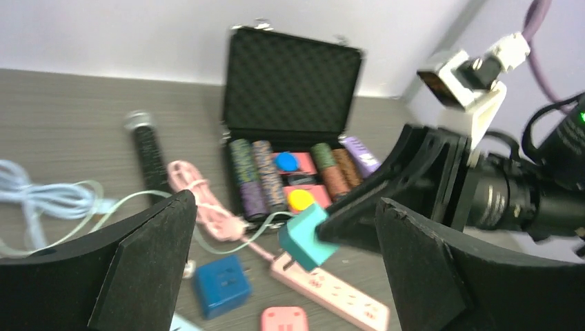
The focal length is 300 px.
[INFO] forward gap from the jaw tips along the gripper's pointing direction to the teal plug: 20 millimeters
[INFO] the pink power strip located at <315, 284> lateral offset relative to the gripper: right: 40 millimeters
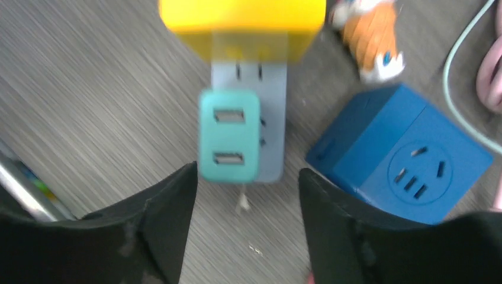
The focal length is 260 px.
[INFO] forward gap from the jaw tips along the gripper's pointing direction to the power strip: 42 millimeters
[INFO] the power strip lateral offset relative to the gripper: right: 9 millimeters
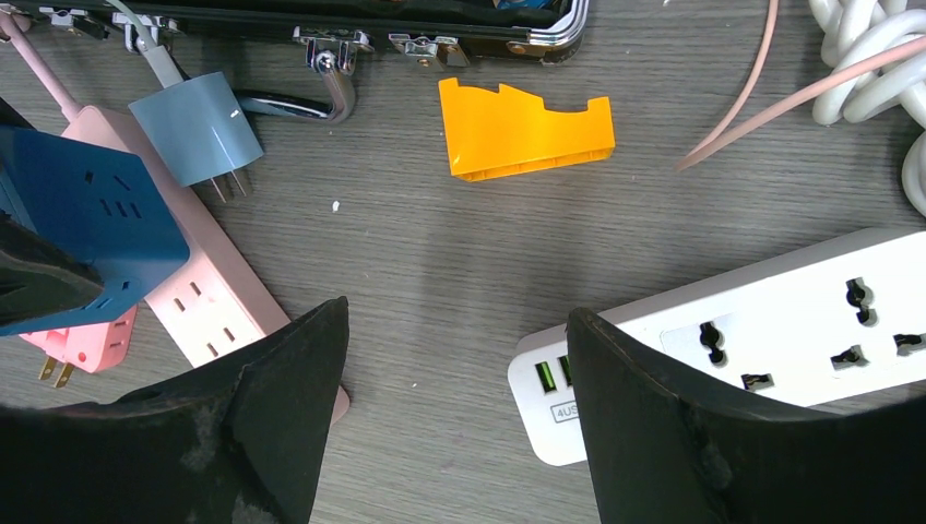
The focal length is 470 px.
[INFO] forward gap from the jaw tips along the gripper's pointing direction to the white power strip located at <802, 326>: 6 millimeters
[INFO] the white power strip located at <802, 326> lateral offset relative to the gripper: right: 122 millimeters
